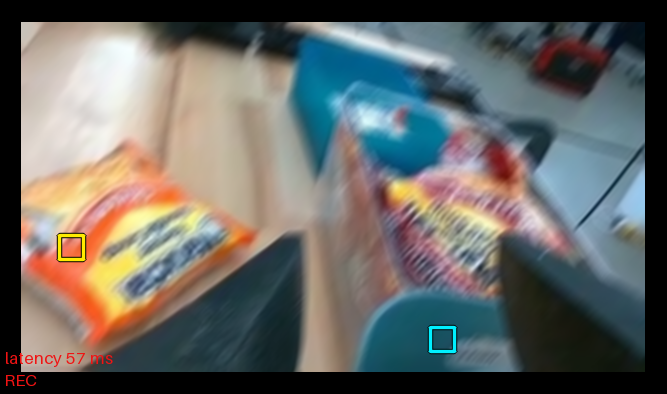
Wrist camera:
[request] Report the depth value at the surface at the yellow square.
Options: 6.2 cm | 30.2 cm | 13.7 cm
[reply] 30.2 cm
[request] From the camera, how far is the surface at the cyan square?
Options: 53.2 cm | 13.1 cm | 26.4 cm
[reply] 26.4 cm
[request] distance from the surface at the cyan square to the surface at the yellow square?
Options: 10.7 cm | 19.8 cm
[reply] 19.8 cm
